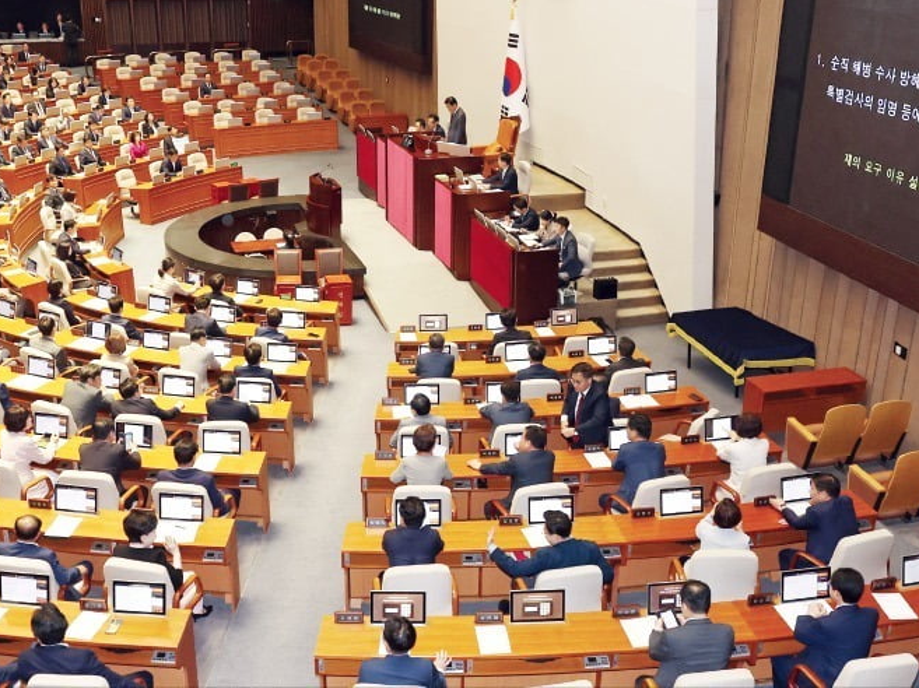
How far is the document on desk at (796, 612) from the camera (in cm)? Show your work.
Edge pixels: (783, 622), (825, 600)
Real span: about 29.8 cm
Span in pixels = sqrt((825 - 783)^2 + (622 - 600)^2) = 47 px
Focal length: about 1090 px
Distance = focal length * real span / span in pixels = 1090 * 29.8 / 47 = 691.1 cm
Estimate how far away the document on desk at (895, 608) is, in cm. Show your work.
Edge pixels: (872, 595), (918, 617)
Real span: about 32.9 cm
Span in pixels = sqrt((918 - 872)^2 + (617 - 595)^2) = 51 px
Distance = focal length * real span / span in pixels = 1090 * 32.9 / 51 = 703.2 cm
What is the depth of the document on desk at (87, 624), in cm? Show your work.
Edge pixels: (66, 637), (109, 614)
Real span: about 29.7 cm
Span in pixels = sqrt((109 - 66)^2 + (637 - 614)^2) = 49 px
Distance = focal length * real span / span in pixels = 1090 * 29.7 / 49 = 660.7 cm
